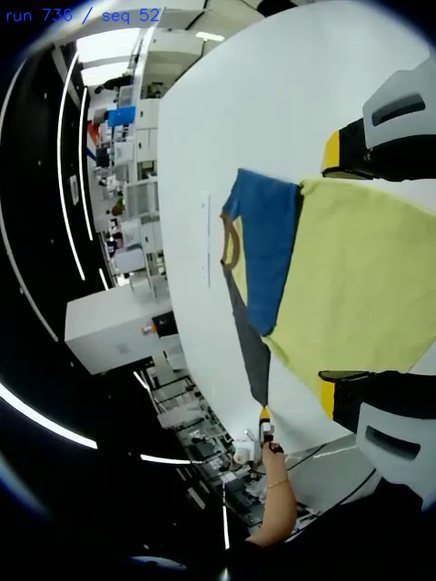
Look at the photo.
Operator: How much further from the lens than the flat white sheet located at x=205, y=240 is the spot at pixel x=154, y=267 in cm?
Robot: 227.5
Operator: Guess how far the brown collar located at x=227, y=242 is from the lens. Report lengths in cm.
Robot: 43.5
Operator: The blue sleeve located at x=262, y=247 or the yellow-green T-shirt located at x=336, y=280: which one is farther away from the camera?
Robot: blue sleeve
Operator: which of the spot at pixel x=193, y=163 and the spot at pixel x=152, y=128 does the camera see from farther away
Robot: spot at pixel x=152, y=128
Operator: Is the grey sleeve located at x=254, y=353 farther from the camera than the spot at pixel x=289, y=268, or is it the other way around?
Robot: grey sleeve located at x=254, y=353
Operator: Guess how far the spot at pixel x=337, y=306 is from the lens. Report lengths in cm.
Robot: 23.4
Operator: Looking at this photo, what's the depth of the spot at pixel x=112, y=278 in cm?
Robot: 516.3
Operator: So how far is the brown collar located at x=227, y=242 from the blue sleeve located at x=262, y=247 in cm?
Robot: 13.0
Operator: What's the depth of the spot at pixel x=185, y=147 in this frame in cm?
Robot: 48.4
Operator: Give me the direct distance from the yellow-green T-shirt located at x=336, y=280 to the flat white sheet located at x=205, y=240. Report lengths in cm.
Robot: 39.6
